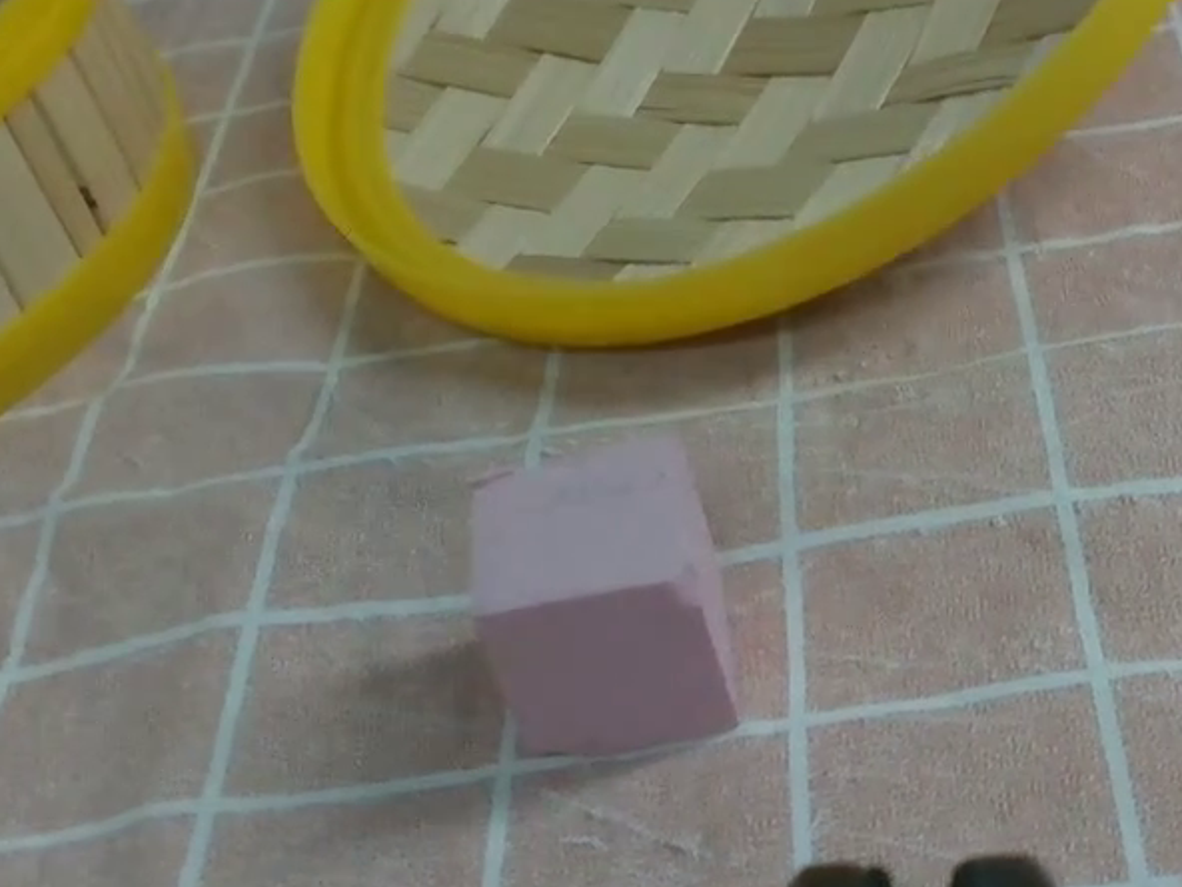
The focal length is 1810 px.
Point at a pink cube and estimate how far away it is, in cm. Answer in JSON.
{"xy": [599, 604], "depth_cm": 26.7}
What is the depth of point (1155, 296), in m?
0.35
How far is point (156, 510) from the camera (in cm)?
35.5
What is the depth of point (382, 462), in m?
0.35
